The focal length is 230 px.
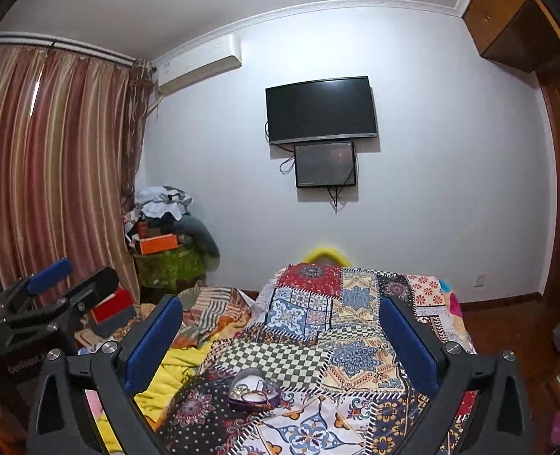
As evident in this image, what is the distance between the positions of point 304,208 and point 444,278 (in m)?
1.171

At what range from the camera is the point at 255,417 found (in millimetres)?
317

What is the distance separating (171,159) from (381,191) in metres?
1.747

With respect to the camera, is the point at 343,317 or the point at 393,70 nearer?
the point at 343,317

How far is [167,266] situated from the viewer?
1.502 meters

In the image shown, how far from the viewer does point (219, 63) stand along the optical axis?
149.2 centimetres

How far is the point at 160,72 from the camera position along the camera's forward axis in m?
1.629

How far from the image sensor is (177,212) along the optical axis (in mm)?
1617

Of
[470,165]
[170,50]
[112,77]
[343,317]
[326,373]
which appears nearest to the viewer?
[326,373]

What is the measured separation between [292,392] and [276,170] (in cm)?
144.6

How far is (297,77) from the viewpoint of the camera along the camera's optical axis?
1446 mm

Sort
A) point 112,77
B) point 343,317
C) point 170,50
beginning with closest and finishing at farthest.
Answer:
point 343,317
point 112,77
point 170,50

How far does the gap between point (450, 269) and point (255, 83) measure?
2011 mm

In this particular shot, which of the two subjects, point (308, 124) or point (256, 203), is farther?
point (256, 203)

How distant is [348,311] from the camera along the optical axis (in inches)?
28.97

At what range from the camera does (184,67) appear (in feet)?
5.072

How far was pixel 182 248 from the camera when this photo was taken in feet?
5.410

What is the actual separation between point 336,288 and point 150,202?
1.479 metres

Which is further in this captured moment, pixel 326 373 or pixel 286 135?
pixel 286 135

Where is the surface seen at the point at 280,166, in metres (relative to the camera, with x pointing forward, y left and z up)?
(1.609, -0.005, 0.431)

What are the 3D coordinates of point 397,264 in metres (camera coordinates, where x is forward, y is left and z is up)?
(1.474, -0.824, -0.252)

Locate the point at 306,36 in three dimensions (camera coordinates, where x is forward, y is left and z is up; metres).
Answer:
(1.349, -0.203, 1.469)

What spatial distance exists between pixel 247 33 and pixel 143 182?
170.4 cm
